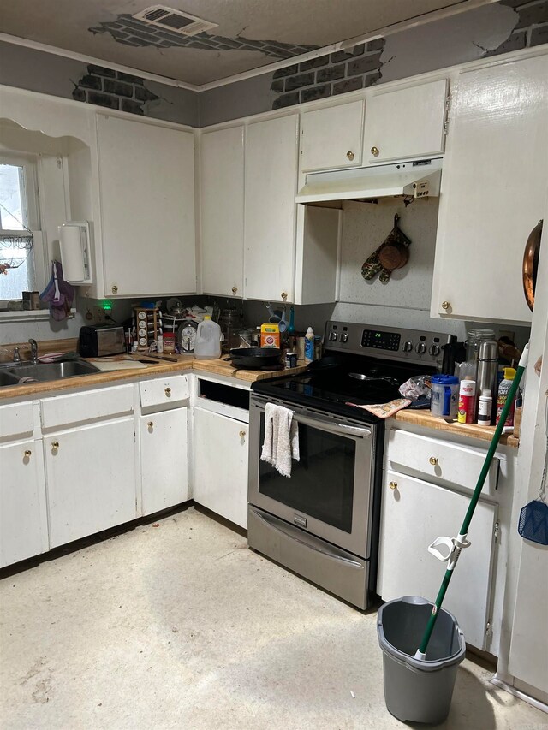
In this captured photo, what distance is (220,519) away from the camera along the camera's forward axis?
10.3 feet

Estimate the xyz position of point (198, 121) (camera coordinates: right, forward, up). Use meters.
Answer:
(-0.46, 3.33, 1.49)

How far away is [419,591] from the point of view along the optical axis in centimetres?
218

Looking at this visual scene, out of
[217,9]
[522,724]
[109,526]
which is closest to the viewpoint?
[522,724]

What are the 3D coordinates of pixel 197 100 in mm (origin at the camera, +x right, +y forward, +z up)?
(-465, 3309, 1605)

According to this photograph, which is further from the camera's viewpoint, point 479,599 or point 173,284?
point 173,284

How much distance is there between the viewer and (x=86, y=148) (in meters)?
2.88

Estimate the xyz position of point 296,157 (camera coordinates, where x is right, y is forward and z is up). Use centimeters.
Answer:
(12, 277, 106)

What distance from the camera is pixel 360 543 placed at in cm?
227

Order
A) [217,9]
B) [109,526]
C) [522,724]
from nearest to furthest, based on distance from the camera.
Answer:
[522,724] < [217,9] < [109,526]

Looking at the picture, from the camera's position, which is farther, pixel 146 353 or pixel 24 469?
pixel 146 353

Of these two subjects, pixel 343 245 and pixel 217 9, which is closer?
pixel 217 9

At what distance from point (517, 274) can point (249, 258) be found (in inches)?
59.6

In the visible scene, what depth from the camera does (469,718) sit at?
182 cm

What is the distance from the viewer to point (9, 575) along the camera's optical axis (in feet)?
8.41

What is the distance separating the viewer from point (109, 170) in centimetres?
293

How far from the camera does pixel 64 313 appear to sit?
123 inches

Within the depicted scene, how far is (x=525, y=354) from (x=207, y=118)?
7.91 feet

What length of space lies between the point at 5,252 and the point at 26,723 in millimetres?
2270

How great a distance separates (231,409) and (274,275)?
0.77 m

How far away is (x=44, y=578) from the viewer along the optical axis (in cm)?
255

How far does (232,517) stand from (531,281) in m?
1.89

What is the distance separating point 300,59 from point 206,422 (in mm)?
1926
